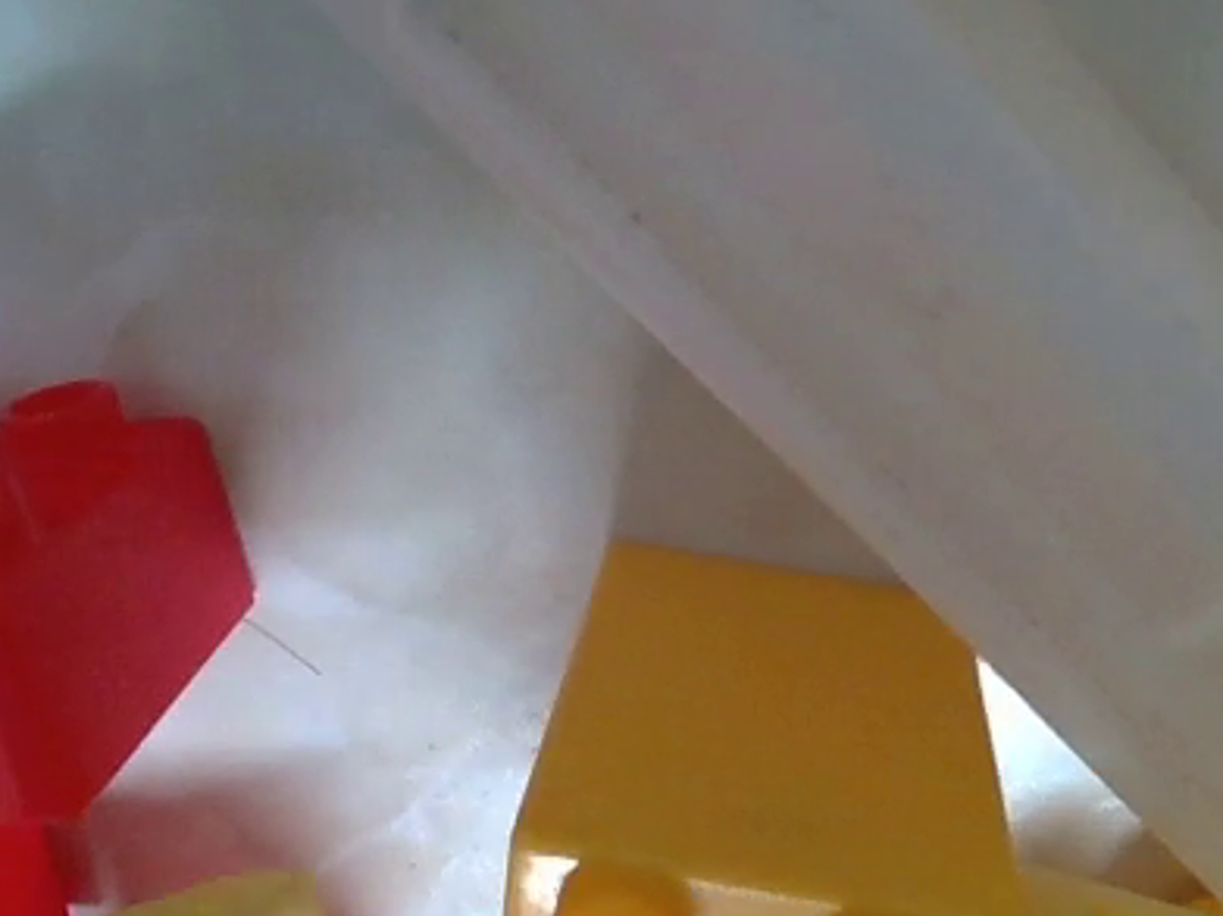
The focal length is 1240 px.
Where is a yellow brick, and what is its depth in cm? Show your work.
Location: (761, 873)
Endpoints: (512, 866), (1017, 912)
Apparent span = √((1017 − 512)² + (912 − 866)²) = 507 px
Physical span ≈ 3.1 cm
Distance from the camera = focal length × physical span ÷ apparent span = 1240 × 3.1 ÷ 507 = 7.6 cm
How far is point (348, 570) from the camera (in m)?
0.115
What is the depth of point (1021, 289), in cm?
9.3
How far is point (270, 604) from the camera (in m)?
0.118
